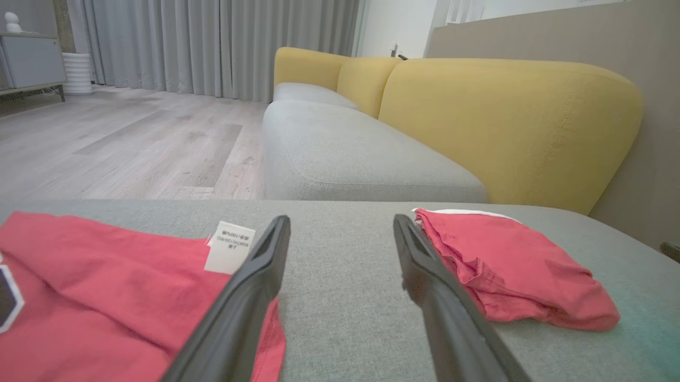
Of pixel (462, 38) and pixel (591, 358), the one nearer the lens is pixel (591, 358).
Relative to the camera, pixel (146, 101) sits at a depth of 93.2 in.
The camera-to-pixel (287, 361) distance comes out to 6.4 in.
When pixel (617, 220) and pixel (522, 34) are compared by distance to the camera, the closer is pixel (617, 220).
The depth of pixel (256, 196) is 43.2 in.
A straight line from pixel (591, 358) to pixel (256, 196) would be 42.1 in long.
